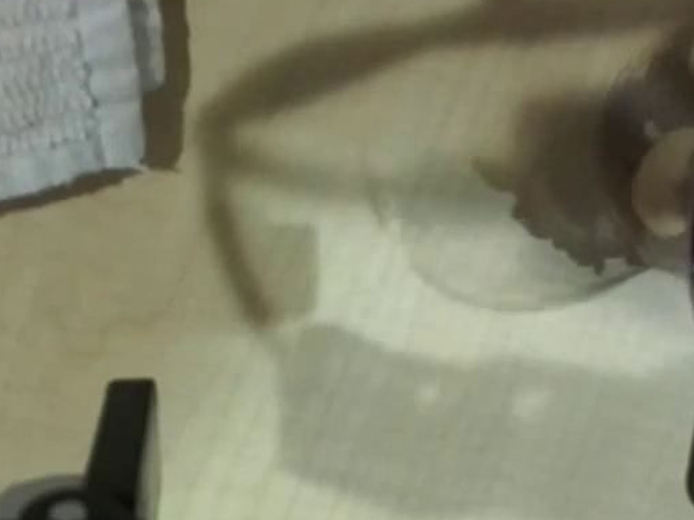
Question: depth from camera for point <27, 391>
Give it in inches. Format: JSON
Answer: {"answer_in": 9.0}

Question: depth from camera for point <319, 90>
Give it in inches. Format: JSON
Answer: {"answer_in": 8.9}

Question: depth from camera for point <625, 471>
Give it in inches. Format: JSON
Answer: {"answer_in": 10.9}

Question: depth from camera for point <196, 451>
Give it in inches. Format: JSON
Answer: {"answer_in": 9.6}

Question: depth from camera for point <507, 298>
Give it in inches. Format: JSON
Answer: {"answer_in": 9.9}

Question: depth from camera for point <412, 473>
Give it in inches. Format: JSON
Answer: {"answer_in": 10.2}

